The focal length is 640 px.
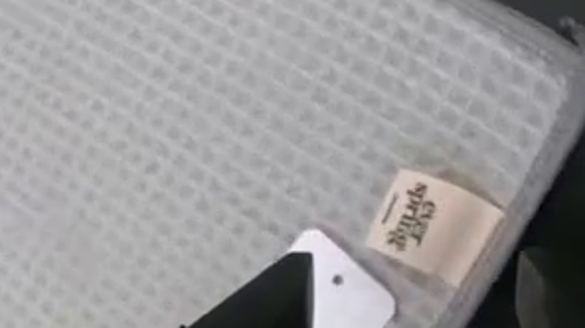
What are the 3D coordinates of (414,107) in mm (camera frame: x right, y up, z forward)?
(35, 16, 179)

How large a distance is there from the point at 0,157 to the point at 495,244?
0.17 meters

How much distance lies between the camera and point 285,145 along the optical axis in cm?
19.3

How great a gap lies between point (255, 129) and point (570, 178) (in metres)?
0.09

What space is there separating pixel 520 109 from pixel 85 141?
0.14 metres

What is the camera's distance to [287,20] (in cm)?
19.5

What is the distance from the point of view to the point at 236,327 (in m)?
0.08

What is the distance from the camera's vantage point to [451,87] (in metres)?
0.17

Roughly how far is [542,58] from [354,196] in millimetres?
64

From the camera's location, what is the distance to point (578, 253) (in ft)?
0.53

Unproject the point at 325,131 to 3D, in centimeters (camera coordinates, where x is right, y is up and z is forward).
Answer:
(1.0, 1.0, 18.9)

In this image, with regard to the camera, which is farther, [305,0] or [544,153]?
[305,0]

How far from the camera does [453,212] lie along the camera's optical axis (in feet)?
0.57

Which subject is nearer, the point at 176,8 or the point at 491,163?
the point at 491,163

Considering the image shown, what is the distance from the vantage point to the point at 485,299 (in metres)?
0.17

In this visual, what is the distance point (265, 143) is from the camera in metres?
0.20

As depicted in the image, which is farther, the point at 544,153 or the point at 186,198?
the point at 186,198
